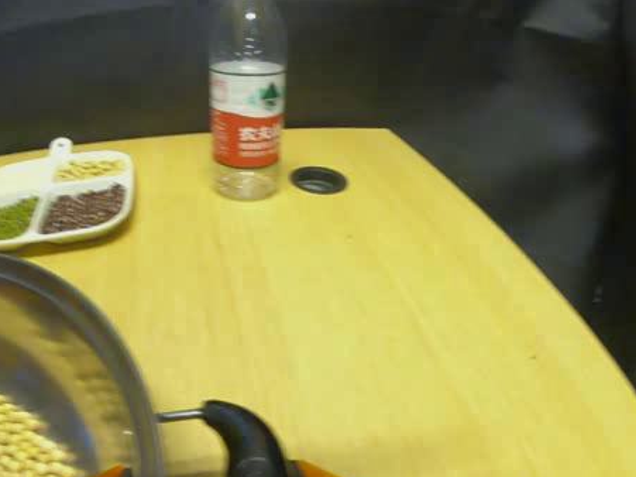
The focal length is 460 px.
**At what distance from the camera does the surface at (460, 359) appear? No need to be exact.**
about 249 mm

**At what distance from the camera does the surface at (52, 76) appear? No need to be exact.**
about 416 mm

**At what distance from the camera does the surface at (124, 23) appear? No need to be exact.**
about 411 mm

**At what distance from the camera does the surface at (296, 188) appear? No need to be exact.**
about 408 mm

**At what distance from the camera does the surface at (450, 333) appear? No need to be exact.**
about 267 mm

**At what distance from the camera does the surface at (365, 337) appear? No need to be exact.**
about 256 mm

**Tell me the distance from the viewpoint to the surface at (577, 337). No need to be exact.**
about 277 mm

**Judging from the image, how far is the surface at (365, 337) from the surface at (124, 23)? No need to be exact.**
about 432 mm

